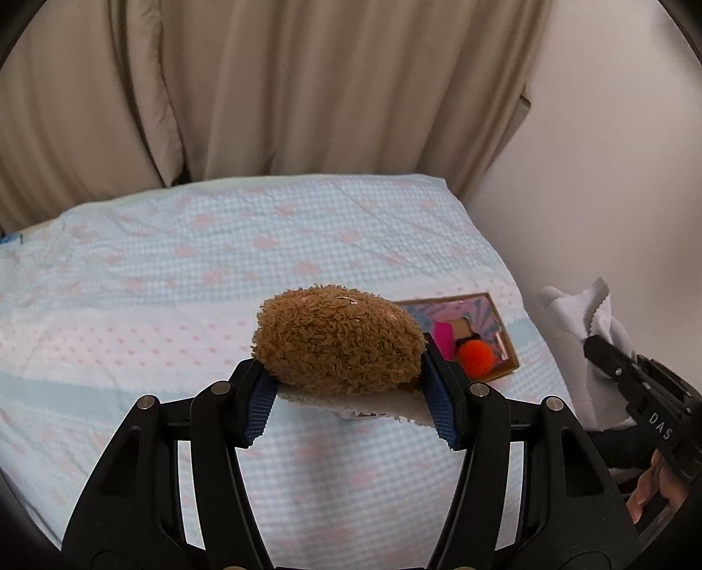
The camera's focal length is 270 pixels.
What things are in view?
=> Fuzzy brown object, black grippers, white cloth, tray with small items, patterned bedding, curtains, wall, part of a hand
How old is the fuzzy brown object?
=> The photo can't show how old it is.
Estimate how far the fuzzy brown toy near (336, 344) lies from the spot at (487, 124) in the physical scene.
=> Approx. 93.1 centimetres.
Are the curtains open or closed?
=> The beige curtains are drawn closed.
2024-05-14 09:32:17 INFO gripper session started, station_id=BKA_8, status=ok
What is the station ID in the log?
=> BKA_8
